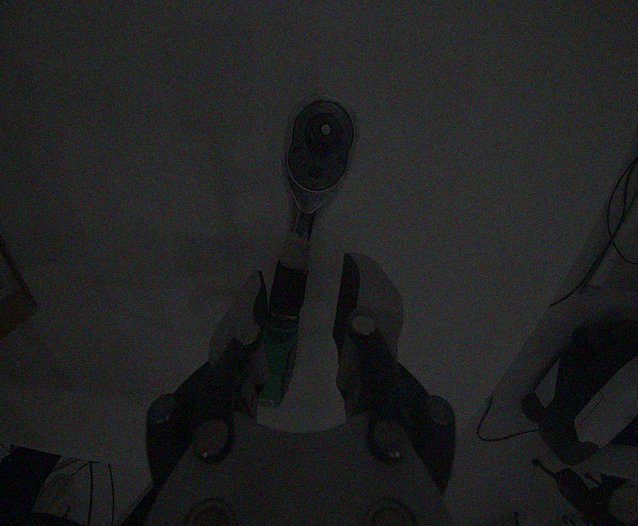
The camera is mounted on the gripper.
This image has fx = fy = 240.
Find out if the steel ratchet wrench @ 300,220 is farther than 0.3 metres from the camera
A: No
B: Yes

A: No

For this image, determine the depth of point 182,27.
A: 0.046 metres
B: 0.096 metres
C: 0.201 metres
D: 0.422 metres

B: 0.096 metres

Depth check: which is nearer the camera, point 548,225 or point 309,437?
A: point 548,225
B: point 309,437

B: point 309,437

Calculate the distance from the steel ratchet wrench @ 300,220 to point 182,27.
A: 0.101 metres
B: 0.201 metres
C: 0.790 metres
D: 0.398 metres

A: 0.101 metres

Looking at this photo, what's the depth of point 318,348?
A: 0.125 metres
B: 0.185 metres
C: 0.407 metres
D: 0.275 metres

B: 0.185 metres

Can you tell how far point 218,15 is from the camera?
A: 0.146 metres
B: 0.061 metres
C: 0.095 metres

C: 0.095 metres

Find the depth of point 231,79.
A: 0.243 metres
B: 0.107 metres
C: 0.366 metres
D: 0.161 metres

B: 0.107 metres

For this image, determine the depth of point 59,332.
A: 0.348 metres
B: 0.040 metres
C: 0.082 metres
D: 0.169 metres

D: 0.169 metres

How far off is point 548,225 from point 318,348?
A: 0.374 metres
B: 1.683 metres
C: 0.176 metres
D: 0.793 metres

C: 0.176 metres

